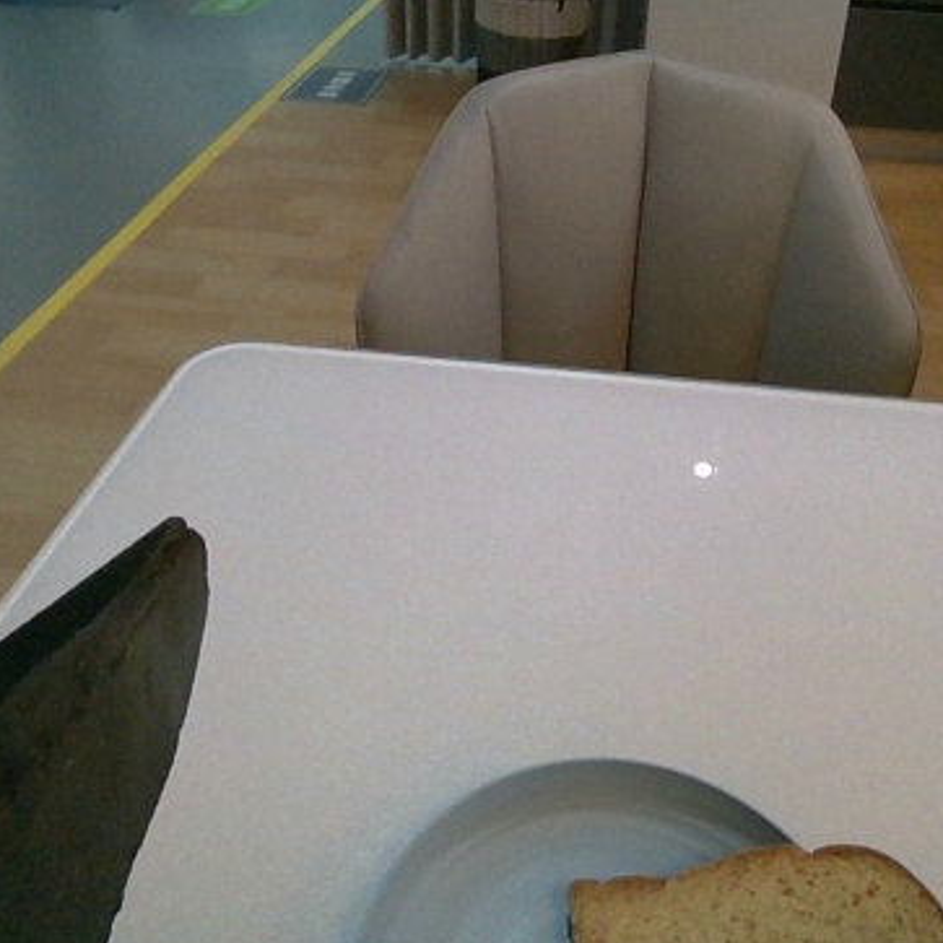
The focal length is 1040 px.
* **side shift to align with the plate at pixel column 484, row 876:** 2.9 centimetres left
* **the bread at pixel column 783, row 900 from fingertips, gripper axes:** 8.9 centimetres right, 31.6 centimetres down, 16.0 centimetres forward
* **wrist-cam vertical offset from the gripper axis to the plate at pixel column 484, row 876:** 34.8 centimetres down
